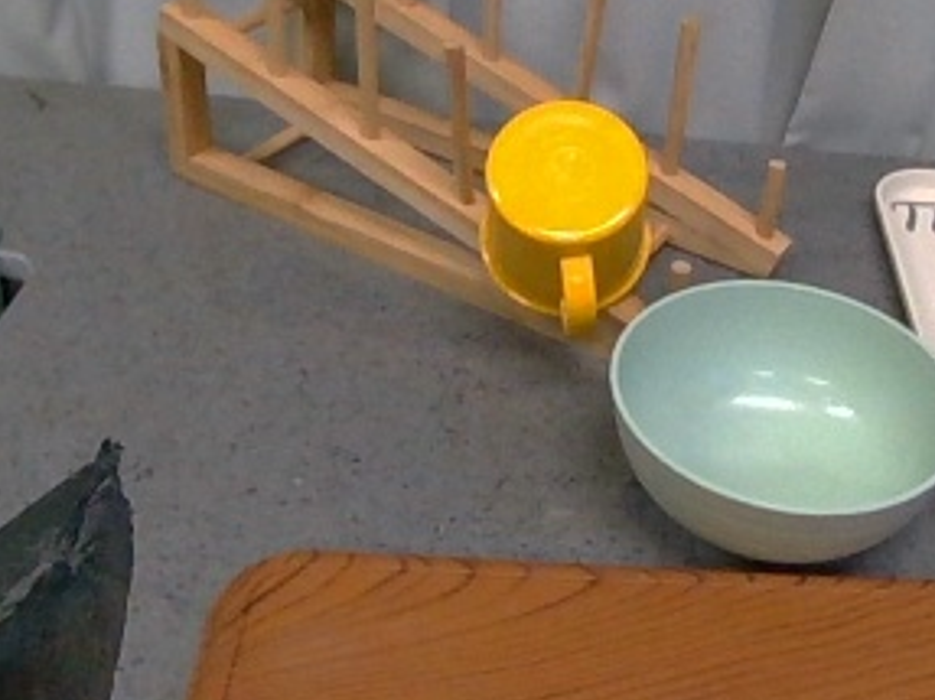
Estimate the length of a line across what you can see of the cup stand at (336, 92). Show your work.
Actual span: about 21.1 cm
Edges: (163, 90), (561, 95)
Apparent span = sqrt((561 - 163)^2 + (95 - 90)^2) = 398 px
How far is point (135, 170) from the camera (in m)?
0.718
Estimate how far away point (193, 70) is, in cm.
69.0
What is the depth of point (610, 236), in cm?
52.8
